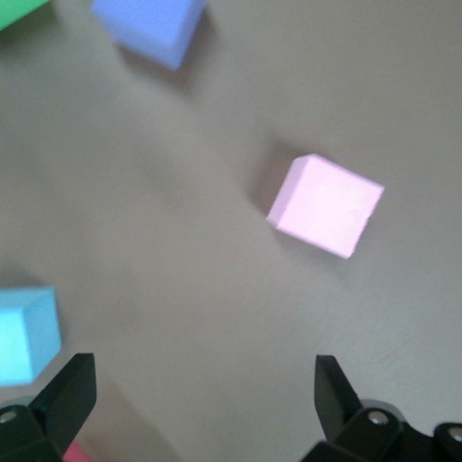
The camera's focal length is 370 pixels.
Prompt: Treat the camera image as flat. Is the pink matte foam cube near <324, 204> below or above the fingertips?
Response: above

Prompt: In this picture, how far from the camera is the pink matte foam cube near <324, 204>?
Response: roughly 28.2 centimetres

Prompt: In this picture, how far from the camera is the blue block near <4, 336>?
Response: roughly 28.7 centimetres

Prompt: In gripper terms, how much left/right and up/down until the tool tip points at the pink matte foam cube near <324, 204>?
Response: right 8.3 centimetres, then up 7.5 centimetres

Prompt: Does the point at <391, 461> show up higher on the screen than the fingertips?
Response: no

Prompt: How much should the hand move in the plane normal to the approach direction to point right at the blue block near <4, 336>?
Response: left 16.4 centimetres, then down 2.7 centimetres

